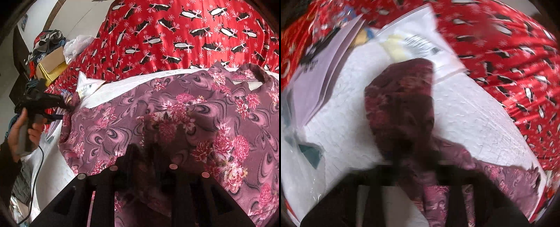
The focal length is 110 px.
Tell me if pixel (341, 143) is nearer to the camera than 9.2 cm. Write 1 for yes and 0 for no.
0
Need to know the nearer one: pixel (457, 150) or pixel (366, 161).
pixel (366, 161)
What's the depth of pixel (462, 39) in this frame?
14.3 cm
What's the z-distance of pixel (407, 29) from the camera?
15.3 cm
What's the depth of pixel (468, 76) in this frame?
20.8 cm
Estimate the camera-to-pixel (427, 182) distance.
10.0 cm
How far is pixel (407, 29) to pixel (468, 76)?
16.2 cm
